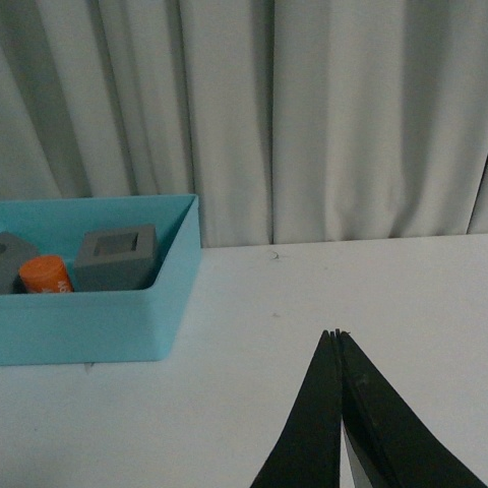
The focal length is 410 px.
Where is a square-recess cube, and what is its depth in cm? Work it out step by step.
Pixel: (117, 258)
Endpoints: (75, 260), (156, 256)
Span in the image = √((156 − 75)² + (260 − 256)²) = 81 px
Real span ≈ 9.5 cm
Depth = focal length × real span / span in the image = 410 × 9.5 / 81 = 48.1 cm
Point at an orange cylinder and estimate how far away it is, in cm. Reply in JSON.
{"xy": [43, 273], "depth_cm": 46.3}
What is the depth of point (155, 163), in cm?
57.9
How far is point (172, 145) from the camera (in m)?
0.564
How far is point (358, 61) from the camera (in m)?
0.519
